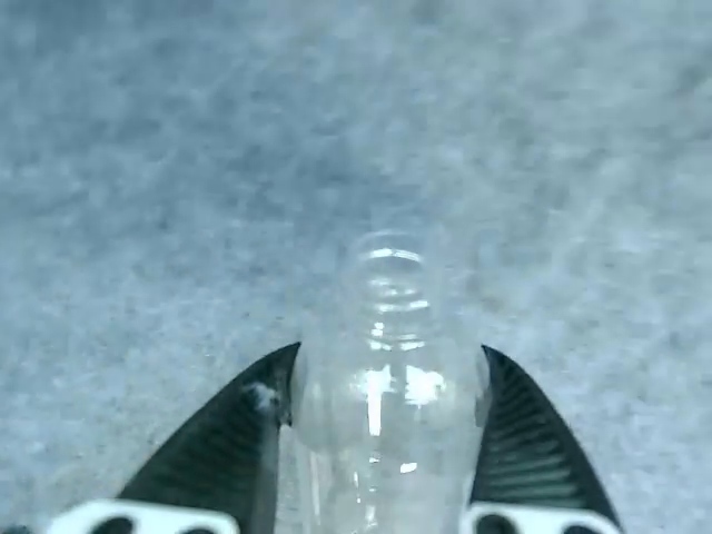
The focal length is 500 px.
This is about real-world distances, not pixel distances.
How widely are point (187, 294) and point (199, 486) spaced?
0.235 feet

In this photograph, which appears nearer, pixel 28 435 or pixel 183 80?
pixel 183 80

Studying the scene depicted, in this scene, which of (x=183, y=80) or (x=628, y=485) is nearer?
(x=183, y=80)

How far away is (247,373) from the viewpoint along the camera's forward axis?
0.353 ft

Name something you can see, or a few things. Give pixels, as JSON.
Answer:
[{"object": "clear bottle", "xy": [388, 389]}]

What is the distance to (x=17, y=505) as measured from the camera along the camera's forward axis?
0.17 m

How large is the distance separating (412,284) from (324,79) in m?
0.06

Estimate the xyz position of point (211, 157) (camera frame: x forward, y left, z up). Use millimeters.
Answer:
(128, 40, 28)

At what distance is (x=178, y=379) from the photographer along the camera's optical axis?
151 millimetres

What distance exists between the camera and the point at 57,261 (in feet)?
0.45

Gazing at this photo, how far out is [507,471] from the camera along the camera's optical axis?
8.4cm

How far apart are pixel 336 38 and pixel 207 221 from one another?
57mm

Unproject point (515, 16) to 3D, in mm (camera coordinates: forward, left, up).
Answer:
(119, -35, 59)

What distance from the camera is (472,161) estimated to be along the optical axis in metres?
0.13

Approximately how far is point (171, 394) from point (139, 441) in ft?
0.07

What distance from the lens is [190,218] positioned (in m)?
0.13

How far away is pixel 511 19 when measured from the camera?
11.9cm
